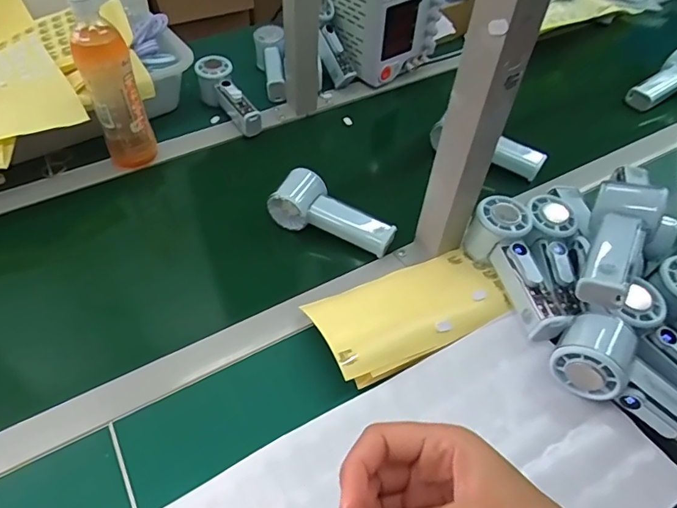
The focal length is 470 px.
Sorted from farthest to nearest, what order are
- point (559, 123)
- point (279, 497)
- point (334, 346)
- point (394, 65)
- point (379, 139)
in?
point (559, 123) > point (379, 139) > point (394, 65) > point (334, 346) > point (279, 497)

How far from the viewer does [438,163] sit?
1.584 ft

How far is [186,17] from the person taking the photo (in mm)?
2106

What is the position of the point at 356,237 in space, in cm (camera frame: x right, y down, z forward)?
(2.1, -1.9, 55.0)

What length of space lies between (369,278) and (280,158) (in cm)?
51.1

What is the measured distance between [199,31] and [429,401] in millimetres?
2266

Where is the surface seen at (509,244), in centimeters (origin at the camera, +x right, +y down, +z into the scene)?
(17.7, -1.0, 50.5)

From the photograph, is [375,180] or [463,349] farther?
[375,180]

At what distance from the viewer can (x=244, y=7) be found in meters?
2.172

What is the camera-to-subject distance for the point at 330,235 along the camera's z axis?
568 millimetres

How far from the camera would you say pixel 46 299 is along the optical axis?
3.578ft

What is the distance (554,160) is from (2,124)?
1.140m

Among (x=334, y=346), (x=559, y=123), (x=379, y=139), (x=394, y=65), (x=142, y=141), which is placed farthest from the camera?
(x=559, y=123)

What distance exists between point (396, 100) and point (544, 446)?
2.083 ft

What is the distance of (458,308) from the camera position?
1.596 feet

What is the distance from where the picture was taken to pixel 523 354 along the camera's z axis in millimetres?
474

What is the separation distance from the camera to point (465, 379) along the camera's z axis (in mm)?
455

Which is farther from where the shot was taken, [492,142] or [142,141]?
[142,141]

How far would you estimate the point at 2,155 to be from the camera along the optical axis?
52.3cm

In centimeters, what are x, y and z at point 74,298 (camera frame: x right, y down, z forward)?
(-66.7, 11.3, 114.0)

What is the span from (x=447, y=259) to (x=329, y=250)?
5.60 inches

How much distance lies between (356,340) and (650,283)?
0.956ft

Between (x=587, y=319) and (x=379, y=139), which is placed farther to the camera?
(x=379, y=139)
